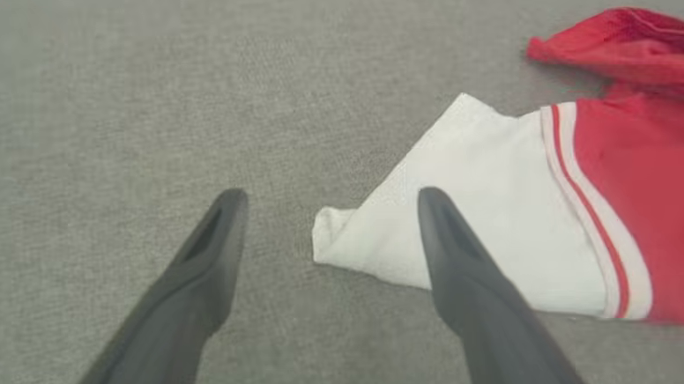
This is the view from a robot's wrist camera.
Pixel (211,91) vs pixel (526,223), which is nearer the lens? Pixel (526,223).
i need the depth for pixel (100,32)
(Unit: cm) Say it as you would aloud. Twenty-four centimetres.
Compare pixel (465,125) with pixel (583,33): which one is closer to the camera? Pixel (465,125).
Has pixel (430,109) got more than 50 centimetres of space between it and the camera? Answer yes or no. No.
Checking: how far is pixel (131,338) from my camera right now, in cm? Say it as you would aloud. Seven centimetres.
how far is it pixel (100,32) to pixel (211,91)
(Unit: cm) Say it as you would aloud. Eight centimetres.
